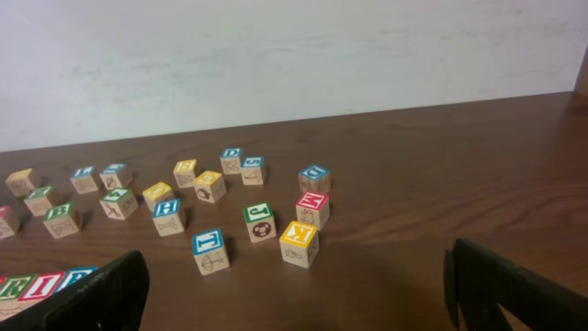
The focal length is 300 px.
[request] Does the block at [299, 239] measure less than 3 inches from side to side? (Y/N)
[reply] Y.
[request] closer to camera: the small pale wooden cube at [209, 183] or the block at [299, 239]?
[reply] block
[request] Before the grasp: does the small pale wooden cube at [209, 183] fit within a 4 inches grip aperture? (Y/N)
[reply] Y.
